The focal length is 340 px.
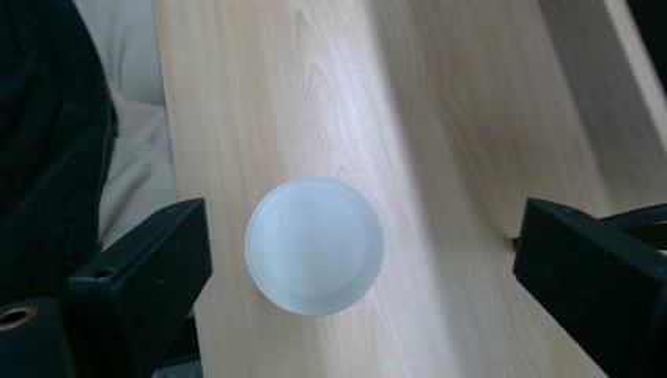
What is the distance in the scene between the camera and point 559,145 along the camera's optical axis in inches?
15.58

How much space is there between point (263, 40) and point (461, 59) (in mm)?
234

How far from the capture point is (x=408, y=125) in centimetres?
38.1

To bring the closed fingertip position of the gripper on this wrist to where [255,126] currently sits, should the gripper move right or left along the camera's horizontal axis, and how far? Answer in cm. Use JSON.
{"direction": "left", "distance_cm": 9.1}

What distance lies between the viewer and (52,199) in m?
0.346

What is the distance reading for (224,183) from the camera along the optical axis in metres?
0.346

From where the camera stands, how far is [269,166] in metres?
0.354

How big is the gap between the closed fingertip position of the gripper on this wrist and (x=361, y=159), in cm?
25.7

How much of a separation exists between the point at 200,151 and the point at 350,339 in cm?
23.8

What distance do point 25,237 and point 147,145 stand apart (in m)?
0.155

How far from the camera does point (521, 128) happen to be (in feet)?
1.298

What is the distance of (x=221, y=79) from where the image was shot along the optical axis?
1.215 ft

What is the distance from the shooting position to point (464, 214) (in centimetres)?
36.5

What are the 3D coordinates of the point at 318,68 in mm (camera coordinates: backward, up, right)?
(-385, 135, -16)

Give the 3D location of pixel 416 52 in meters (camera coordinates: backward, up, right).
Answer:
(-0.403, 0.161, 0.098)

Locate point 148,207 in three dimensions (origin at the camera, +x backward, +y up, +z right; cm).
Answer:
(-40.9, -2.2, -22.1)

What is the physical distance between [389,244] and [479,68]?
0.240 m

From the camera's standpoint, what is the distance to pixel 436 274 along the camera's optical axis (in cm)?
34.7

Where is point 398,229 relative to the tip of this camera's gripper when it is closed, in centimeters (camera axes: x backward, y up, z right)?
(-24.1, -3.5, 5.9)

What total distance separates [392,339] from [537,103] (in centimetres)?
31.9

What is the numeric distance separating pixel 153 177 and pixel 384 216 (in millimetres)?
284

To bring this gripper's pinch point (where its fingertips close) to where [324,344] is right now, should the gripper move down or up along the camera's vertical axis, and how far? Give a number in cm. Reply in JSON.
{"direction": "down", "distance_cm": 14.0}
